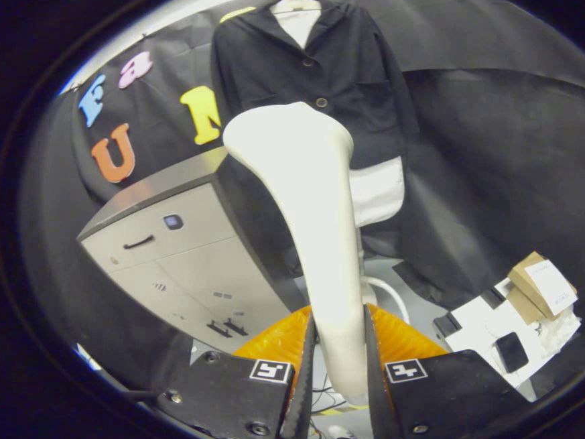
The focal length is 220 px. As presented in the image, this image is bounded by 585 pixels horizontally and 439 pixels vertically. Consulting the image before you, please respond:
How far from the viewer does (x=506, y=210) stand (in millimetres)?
468

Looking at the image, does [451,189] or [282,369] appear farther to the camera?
[451,189]

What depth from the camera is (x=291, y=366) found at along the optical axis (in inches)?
2.65

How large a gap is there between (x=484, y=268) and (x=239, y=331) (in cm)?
110.2

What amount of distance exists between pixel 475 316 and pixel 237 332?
80.7 cm

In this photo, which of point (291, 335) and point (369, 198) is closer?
point (291, 335)

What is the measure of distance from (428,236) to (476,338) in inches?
29.12

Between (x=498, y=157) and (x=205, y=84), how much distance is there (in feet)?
3.734

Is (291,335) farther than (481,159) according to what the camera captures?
No

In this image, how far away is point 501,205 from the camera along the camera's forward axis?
1.591ft

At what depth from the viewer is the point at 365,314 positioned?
11.7 cm

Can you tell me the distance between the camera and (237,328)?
2.176ft

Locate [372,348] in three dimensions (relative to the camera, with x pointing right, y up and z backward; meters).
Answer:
(0.033, -0.070, -0.078)

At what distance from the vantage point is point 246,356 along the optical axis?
80mm

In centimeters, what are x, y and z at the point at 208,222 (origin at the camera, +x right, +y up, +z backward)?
(-17.4, -0.8, -41.9)

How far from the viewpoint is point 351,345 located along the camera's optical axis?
10.0cm

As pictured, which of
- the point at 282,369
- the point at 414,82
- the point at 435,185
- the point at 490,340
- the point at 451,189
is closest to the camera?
the point at 282,369

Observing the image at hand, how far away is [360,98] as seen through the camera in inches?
15.23

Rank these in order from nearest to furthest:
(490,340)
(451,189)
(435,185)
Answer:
(490,340) < (451,189) < (435,185)

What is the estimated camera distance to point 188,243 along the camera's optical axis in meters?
0.438

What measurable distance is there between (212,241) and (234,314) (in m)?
0.332

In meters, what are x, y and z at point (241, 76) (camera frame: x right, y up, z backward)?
(-0.131, 0.333, -0.343)

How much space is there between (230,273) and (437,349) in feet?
1.668
